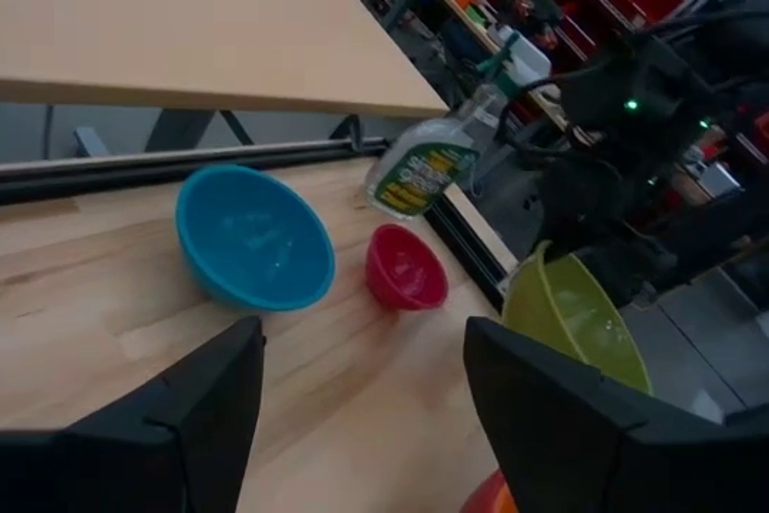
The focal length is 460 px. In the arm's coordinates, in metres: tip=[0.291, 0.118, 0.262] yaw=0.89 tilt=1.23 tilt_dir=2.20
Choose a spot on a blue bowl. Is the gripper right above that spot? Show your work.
Blue bowl: pixel (255, 257)
Where the gripper would land: below the image
Gap right in the image: about 0.060 m
Gap up in the image: about 0.262 m
Image right, in the arm's axes = (cos(yaw), sin(yaw)) = (cos(0.89), sin(0.89)) = (0.629, 0.777)
Image up, in the arm's axes = (-sin(yaw), cos(yaw)) = (-0.777, 0.629)
Move = gap right * image right + gap up * image up = 0.060 * (0.629, 0.777) + 0.262 * (-0.777, 0.629) = (-0.166, 0.211) m
Goal = tip + move = (0.291, 0.118) + (-0.166, 0.211) = (0.125, 0.329) m
Length of the move = sqrt((-0.166)^2 + 0.211^2) = 0.268 m
Lined up (within 0.02 m)? 0.268 >= 0.02, so no
